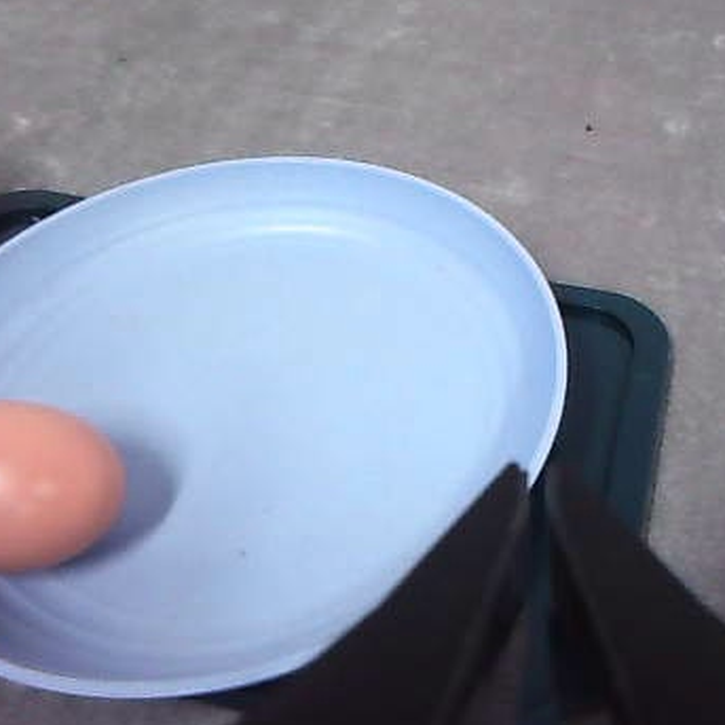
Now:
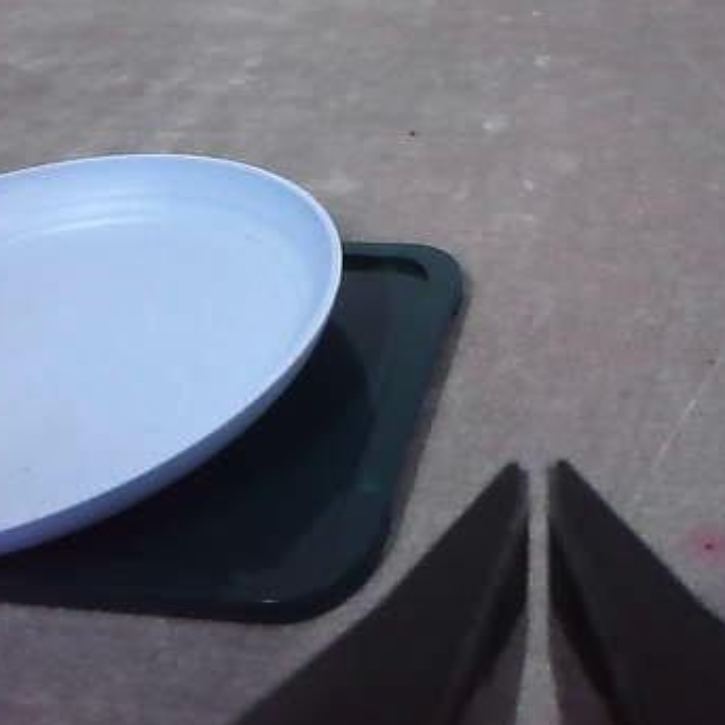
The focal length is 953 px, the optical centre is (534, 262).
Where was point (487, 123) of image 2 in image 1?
[668, 123]
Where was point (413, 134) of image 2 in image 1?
[590, 129]
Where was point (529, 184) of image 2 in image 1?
[722, 215]
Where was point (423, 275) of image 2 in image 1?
[628, 337]
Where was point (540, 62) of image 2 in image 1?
[718, 42]
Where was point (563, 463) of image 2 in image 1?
on the gripper
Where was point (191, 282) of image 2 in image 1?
[386, 321]
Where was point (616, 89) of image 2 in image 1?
out of view
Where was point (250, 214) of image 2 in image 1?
[447, 246]
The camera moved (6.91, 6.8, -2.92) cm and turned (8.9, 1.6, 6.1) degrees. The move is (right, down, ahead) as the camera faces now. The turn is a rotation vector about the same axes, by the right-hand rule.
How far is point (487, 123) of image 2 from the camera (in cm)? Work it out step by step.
Same point in image 1: (668, 123)
Lens distortion: small
With the camera's turn undone = (668, 123) rotated by (-8.9, -1.6, -6.1) degrees = (632, 260)
Parallax in x = 632 - 487 = 145 px
Pixels from centre = 632 - 534 = 98 px
Depth = (focal length * move right - pixels from centre * move ahead) / parallax = (953 * 6.91 - 98 * (-2.92)) / 145 = (6585.23 - (-286.16)) / 145 = 6871.39 / 145 = 47.4 cm
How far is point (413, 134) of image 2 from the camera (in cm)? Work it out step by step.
Same point in image 1: (590, 129)
Lens distortion: small
With the camera's turn undone = (590, 129) rotated by (-8.9, -1.6, -6.1) degrees = (556, 274)
Parallax in x = 556 - 413 = 143 px
Pixels from centre = 556 - 534 = 22 px
Depth = (focal length * move right - pixels from centre * move ahead) / parallax = (953 * 6.91 - 22 * (-2.92)) / 143 = (6585.23 - (-64.24)) / 143 = 6649.47 / 143 = 46.5 cm
